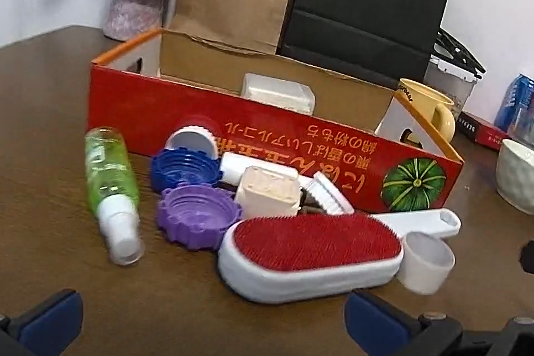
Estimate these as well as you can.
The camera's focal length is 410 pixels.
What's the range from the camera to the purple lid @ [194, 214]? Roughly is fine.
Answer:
The z-distance from the camera to the purple lid @ [194, 214] is 25 cm.
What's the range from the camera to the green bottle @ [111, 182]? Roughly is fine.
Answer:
The z-distance from the camera to the green bottle @ [111, 182] is 26 cm.
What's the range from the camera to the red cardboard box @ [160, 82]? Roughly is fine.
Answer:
The z-distance from the camera to the red cardboard box @ [160, 82] is 31 cm.
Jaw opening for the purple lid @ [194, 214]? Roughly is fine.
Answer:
In reality, the purple lid @ [194, 214] is 5 cm wide.
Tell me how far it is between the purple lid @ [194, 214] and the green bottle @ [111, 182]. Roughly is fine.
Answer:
Going straight from the purple lid @ [194, 214] to the green bottle @ [111, 182] covers 6 cm.
